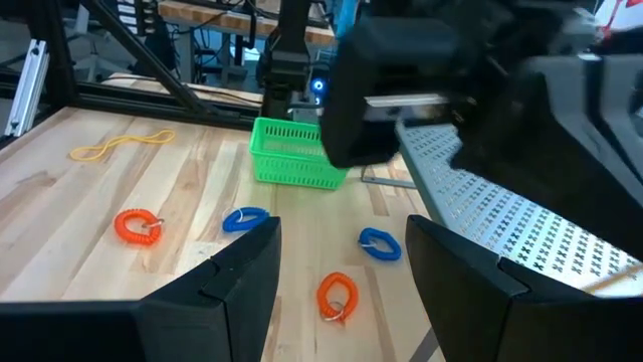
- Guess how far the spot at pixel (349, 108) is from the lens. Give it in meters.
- Depth: 0.115 meters.
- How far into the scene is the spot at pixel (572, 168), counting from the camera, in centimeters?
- Close to 12.0 centimeters.
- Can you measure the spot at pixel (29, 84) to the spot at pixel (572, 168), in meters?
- It's about 0.655 meters.
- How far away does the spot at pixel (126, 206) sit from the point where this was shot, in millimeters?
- 397 millimeters from the camera.
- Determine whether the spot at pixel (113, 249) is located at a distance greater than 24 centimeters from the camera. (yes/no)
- yes
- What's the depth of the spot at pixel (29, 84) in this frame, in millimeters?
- That's 484 millimeters.
